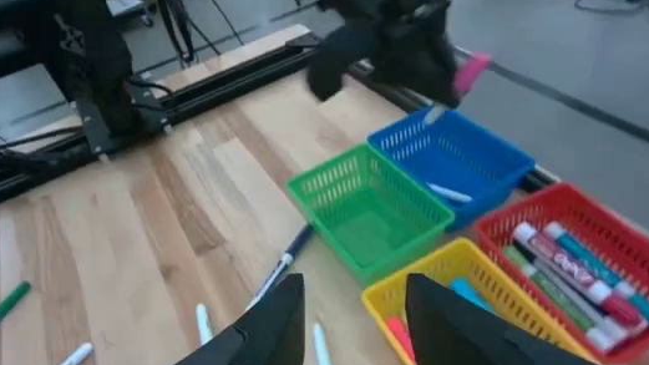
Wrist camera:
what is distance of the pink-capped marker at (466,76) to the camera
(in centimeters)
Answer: 33.0 cm
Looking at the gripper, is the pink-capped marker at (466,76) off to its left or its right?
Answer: right
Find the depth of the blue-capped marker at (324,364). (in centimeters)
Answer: 35.3 cm
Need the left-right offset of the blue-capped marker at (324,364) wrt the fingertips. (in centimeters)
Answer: left by 0.4 cm
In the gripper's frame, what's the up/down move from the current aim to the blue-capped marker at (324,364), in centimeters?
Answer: down by 18.9 cm
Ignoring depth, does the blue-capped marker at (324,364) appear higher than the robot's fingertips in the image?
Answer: no
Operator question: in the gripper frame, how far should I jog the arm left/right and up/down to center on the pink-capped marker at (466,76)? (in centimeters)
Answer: right by 11.2 cm, then up by 4.8 cm
